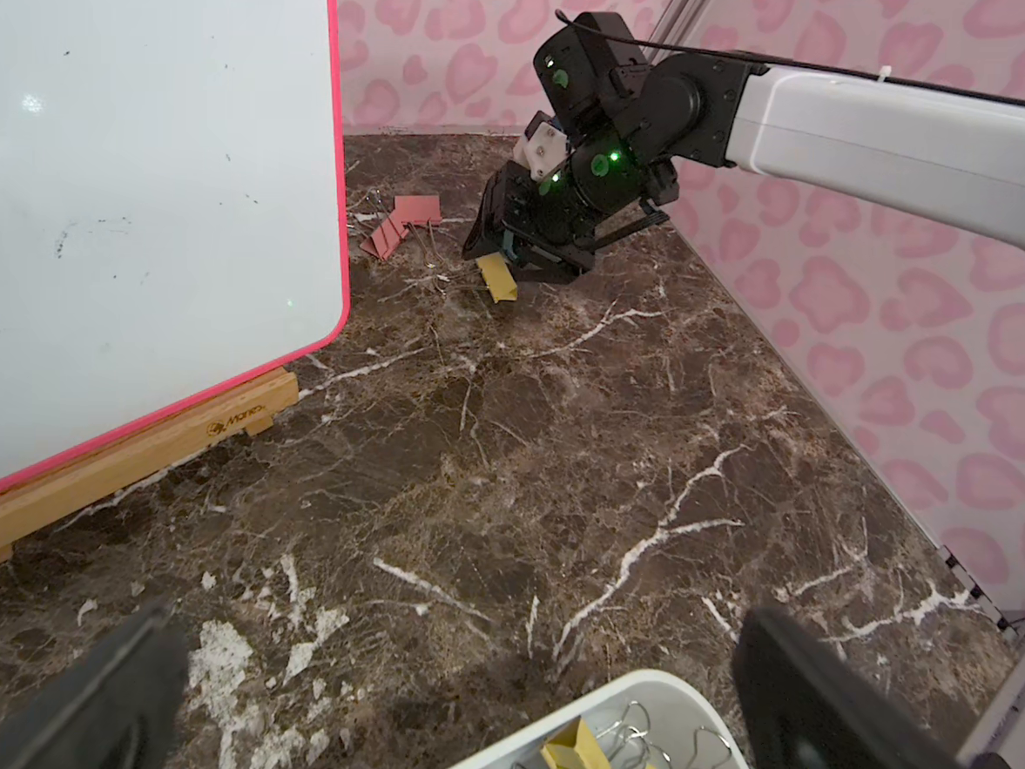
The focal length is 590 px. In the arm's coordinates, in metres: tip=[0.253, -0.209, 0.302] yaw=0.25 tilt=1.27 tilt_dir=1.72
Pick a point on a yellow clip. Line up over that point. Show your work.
Yellow clip: at (498, 279)
Where the gripper would land: below the image
Offset right in the image: about 0.116 m
Offset up in the image: about 0.358 m
Image right, in the arm's axes = (cos(yaw), sin(yaw)) = (cos(0.25), sin(0.25)) = (0.969, 0.247)
Image up, in the arm's axes = (-sin(yaw), cos(yaw)) = (-0.247, 0.969)
Move = offset right * image right + offset up * image up = 0.116 * (0.969, 0.247) + 0.358 * (-0.247, 0.969) = (0.024, 0.376) m
New position = tip + move = (0.253, -0.209) + (0.024, 0.376) = (0.277, 0.167) m
Distance to move = sqrt(0.024^2 + 0.376^2) = 0.377 m
Lined up to begin with (within 0.02 m)? 0.377 >= 0.02, so no
